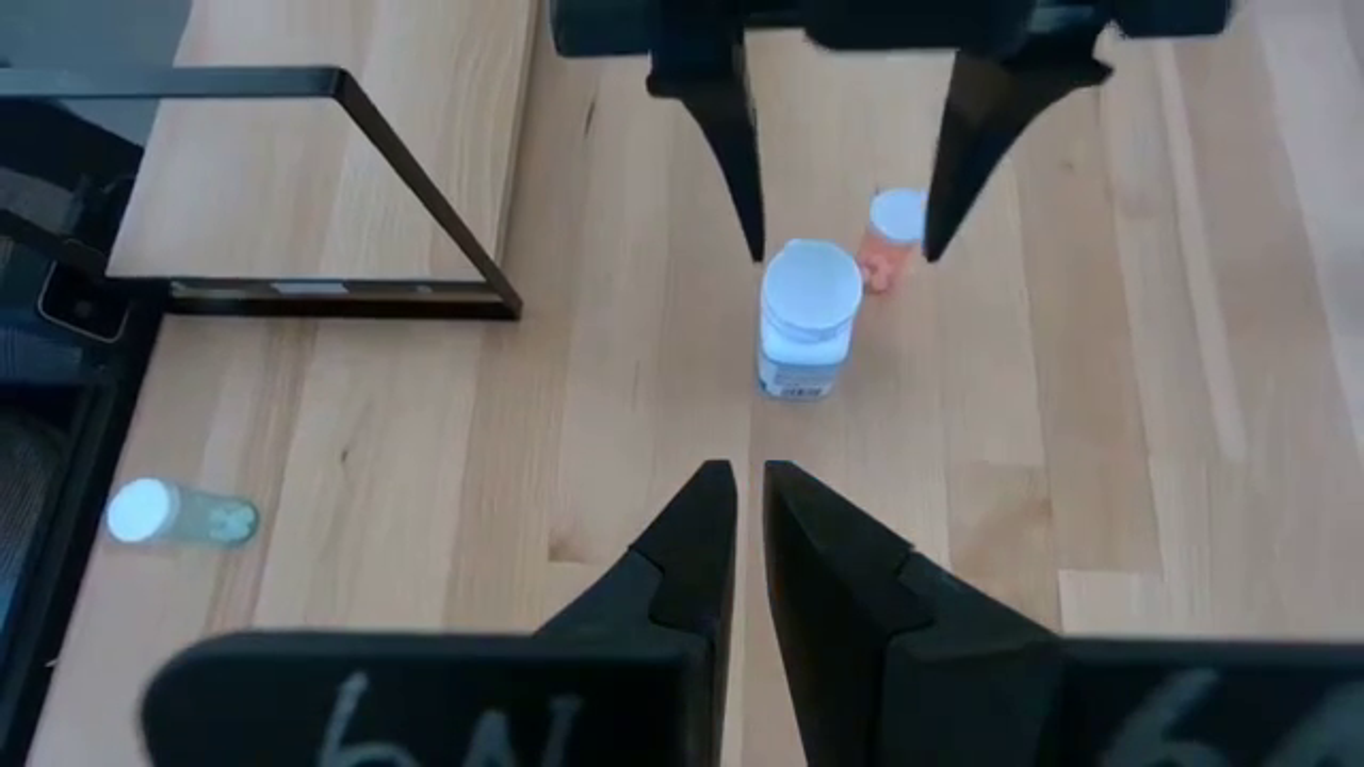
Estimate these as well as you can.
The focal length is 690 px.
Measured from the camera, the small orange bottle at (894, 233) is 30 cm away.
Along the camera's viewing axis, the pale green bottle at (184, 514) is 29 cm out.
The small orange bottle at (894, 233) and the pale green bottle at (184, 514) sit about 33 cm from each other.
